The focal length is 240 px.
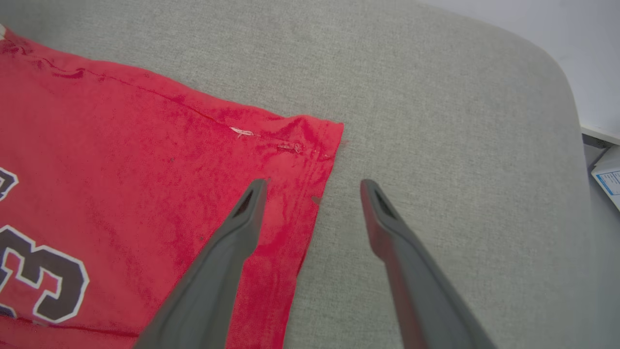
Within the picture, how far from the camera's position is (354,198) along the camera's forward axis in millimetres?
190

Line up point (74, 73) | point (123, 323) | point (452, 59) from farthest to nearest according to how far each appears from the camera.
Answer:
point (452, 59) → point (74, 73) → point (123, 323)

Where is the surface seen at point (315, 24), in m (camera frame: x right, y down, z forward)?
(0.008, -0.150, 0.240)

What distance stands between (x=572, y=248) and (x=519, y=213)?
0.064m

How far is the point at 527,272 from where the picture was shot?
192mm

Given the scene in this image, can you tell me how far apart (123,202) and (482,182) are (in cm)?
29.1

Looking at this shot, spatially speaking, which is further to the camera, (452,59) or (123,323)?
(452,59)

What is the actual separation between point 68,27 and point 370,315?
36.5 centimetres

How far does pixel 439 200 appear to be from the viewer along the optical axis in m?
0.197

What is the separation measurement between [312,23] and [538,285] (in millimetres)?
317

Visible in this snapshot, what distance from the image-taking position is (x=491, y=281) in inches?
7.33

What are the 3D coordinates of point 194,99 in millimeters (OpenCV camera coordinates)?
(-91, -58, 189)

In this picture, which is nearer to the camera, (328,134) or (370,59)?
(328,134)

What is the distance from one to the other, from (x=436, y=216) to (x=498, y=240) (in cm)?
5.9

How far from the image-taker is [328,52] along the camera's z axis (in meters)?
0.229

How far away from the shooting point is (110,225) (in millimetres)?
165

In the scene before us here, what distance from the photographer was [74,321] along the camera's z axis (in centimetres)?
15.1

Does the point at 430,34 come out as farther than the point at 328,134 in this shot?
Yes

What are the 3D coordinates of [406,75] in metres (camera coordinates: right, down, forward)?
(0.096, -0.095, 0.231)

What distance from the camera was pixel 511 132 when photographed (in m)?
0.227

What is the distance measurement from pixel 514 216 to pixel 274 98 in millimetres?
235

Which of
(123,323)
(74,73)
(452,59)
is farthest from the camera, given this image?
(452,59)

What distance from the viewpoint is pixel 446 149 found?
8.32 inches
